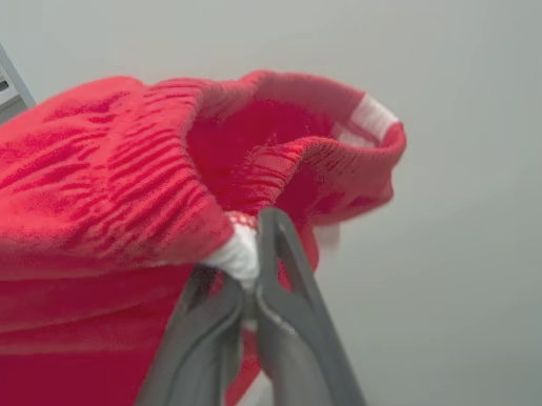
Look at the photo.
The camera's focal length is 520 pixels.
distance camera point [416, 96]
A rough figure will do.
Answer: 0.48 m
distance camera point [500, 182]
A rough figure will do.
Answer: 0.49 m
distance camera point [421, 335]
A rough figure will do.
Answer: 0.62 m
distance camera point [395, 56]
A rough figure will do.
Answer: 0.47 m
